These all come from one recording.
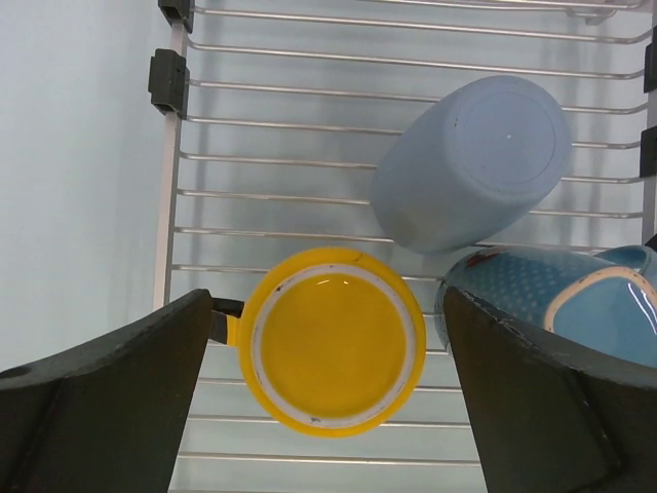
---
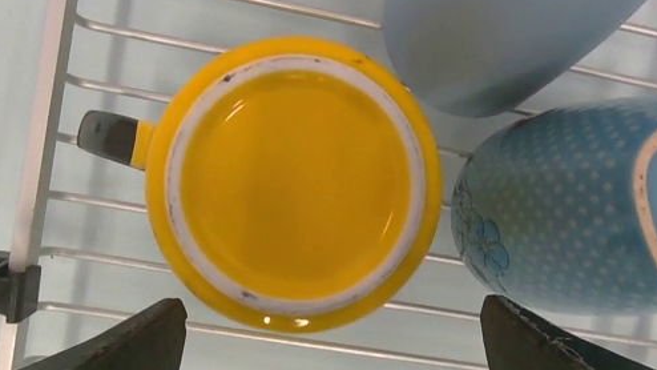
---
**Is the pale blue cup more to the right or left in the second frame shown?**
right

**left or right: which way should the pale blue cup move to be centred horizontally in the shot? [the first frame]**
left

